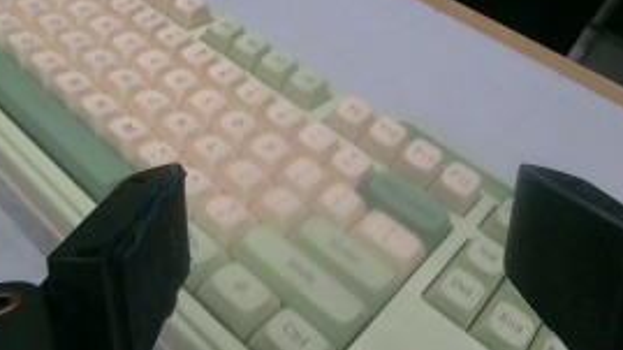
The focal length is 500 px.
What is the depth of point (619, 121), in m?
0.368
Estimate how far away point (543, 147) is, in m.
0.320
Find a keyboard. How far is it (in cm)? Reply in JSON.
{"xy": [357, 334], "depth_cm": 16.3}
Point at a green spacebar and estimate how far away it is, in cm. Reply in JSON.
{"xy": [77, 151], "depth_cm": 18.7}
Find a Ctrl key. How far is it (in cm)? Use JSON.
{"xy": [288, 344], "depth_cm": 14.9}
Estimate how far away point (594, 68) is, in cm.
151.2
